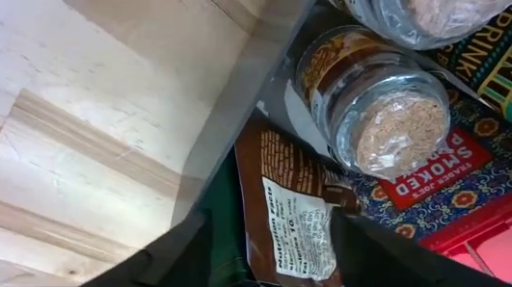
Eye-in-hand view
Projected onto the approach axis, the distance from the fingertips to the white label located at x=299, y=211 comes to 31 millimeters.
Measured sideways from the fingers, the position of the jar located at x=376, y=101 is 27 millimeters right.
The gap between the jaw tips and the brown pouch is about 40 millimeters.
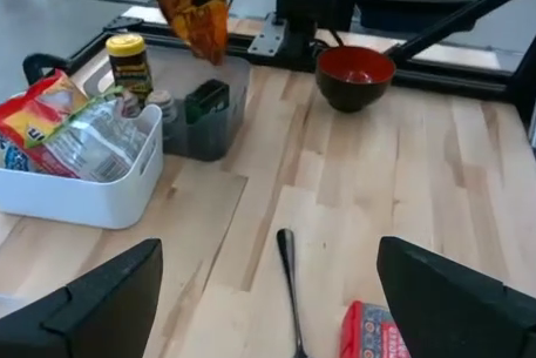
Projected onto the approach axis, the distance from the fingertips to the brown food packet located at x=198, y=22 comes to 364 millimeters.
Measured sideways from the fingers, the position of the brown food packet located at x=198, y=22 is 54 millimeters left.
